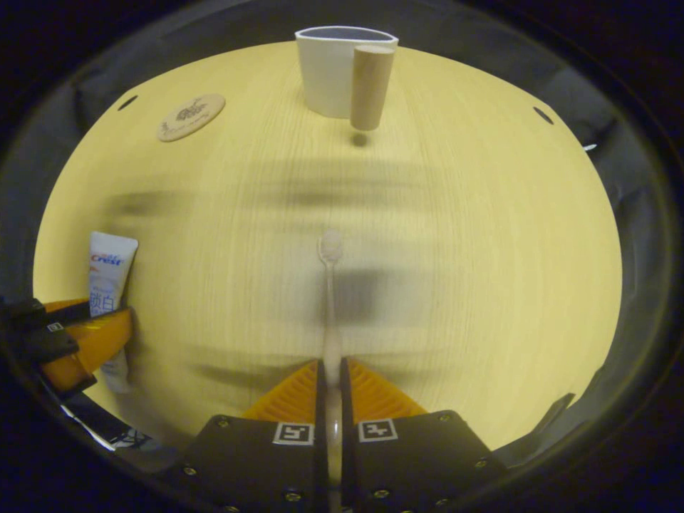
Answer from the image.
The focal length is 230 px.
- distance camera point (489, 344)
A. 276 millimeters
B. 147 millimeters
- B
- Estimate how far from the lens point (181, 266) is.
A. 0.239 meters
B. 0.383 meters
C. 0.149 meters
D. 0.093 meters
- C
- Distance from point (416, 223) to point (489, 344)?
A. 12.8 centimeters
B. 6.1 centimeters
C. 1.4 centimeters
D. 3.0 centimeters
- A
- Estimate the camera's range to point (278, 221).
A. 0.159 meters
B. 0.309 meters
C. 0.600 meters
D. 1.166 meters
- A
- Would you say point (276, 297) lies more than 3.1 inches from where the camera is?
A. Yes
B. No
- A
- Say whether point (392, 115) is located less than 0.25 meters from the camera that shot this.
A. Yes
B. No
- A
